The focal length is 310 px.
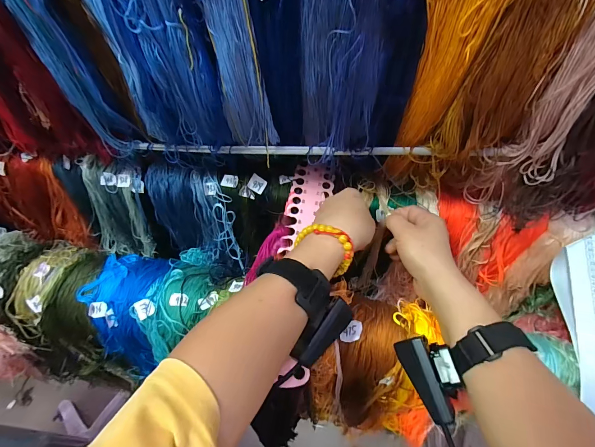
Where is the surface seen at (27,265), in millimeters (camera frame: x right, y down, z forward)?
(-361, 56, 414)

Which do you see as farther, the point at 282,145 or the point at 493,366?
the point at 282,145

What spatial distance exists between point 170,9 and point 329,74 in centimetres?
14.7

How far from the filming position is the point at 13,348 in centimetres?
45.0

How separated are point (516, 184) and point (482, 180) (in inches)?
1.33

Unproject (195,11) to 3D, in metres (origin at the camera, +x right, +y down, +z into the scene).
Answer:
(-0.087, -0.181, 0.260)

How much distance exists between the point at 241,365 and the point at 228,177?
0.297 meters

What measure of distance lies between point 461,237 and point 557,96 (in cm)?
19.7

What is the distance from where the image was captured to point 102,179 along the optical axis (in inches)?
18.15

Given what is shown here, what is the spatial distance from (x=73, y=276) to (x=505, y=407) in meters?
0.483

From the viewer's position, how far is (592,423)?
205 mm

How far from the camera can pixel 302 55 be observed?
0.271m

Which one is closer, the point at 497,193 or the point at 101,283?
the point at 497,193

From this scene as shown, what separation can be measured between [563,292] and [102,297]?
53.6cm

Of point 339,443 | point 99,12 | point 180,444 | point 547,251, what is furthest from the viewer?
point 339,443

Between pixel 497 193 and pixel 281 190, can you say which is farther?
pixel 281 190

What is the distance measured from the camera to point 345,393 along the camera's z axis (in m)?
0.405

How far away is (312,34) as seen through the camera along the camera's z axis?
25.6 cm

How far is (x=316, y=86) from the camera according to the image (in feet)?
0.960

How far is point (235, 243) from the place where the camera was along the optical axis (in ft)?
1.609

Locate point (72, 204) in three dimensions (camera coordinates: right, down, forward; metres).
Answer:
(-0.387, -0.033, 0.530)

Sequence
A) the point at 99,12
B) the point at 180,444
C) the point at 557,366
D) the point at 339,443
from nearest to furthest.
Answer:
the point at 180,444
the point at 99,12
the point at 557,366
the point at 339,443

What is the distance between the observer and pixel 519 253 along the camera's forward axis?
1.343 feet
